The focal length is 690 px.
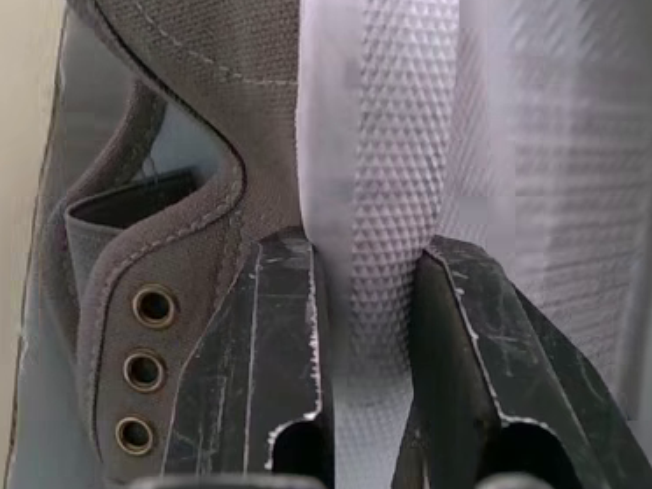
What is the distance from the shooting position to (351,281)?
0.295 feet

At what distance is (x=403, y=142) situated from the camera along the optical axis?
0.09 meters

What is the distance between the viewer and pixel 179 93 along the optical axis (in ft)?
0.35

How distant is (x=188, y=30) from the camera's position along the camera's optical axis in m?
0.10

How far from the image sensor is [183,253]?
123mm

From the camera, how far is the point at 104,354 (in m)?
0.13

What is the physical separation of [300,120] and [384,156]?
0.01m

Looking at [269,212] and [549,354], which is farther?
[269,212]

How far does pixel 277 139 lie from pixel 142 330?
0.05m

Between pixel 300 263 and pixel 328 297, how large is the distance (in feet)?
0.04

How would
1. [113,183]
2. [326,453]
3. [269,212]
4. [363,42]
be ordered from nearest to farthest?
1. [326,453]
2. [363,42]
3. [269,212]
4. [113,183]

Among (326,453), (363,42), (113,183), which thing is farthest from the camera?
(113,183)

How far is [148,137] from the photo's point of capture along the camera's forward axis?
0.15 meters

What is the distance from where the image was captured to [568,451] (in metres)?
0.06

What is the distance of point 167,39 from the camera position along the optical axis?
0.336 ft

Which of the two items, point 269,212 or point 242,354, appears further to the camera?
point 269,212

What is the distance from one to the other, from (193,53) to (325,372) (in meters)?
0.06

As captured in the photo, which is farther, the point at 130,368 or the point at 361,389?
the point at 130,368

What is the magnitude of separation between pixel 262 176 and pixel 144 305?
0.04m

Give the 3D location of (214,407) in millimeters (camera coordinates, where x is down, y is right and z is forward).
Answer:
(15, -10, 64)

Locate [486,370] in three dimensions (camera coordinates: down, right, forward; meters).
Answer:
(0.012, 0.016, 0.068)

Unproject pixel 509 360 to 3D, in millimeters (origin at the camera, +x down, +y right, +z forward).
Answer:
(11, 18, 69)

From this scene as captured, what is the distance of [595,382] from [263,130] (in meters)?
0.06
